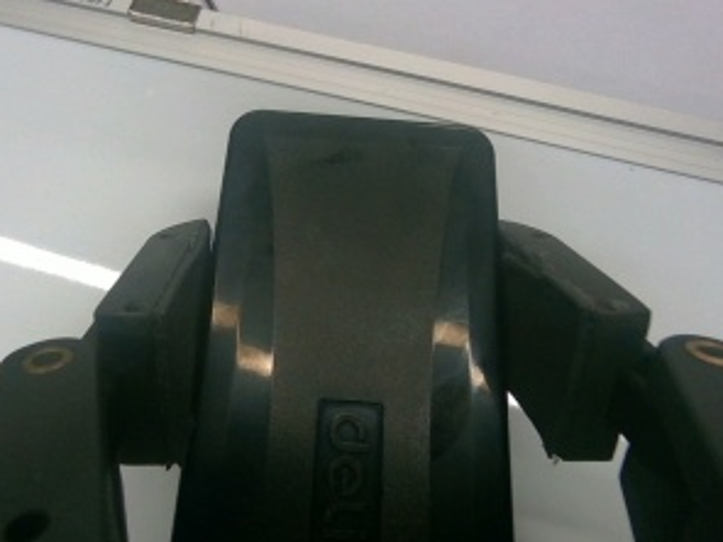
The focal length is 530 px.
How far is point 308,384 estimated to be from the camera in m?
0.079

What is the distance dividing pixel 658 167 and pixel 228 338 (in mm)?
118

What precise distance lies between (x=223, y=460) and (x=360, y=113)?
0.095m

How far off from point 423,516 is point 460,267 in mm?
38

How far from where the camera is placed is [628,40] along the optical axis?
0.167m

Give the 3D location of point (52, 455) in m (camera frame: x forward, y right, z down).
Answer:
(0.050, -0.031, 0.018)

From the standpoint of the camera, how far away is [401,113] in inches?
5.50

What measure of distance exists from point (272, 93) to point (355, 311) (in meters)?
0.078

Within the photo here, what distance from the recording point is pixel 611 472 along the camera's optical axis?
0.115 m

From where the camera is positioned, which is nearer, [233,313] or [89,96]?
[233,313]

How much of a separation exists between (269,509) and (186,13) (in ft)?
0.411

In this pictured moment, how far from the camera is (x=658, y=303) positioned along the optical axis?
130mm

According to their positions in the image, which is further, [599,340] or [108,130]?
[108,130]

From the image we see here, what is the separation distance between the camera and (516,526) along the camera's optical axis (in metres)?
0.110

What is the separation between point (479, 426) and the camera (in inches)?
3.11

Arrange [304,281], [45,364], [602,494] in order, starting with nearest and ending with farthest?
[45,364] < [304,281] < [602,494]

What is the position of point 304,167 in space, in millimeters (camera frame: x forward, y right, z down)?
(92, -10, -18)

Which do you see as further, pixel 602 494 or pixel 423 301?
pixel 602 494

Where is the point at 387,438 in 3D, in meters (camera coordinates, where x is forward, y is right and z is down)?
(0.077, 0.003, 0.024)

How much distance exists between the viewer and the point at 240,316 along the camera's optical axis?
8.2cm

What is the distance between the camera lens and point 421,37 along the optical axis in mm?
160

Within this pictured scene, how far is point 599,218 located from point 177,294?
0.106 metres

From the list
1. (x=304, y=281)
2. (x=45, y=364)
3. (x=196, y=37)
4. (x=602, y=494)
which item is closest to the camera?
(x=45, y=364)
